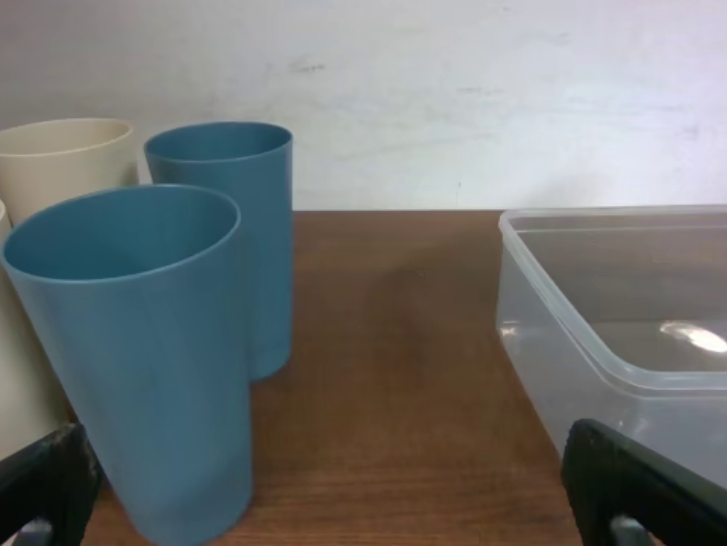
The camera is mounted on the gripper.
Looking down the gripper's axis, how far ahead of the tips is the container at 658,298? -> 0.285 m
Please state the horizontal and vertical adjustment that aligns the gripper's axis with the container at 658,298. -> right: 0.269 m and down: 0.124 m
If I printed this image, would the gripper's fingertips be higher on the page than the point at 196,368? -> no
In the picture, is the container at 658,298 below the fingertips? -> no
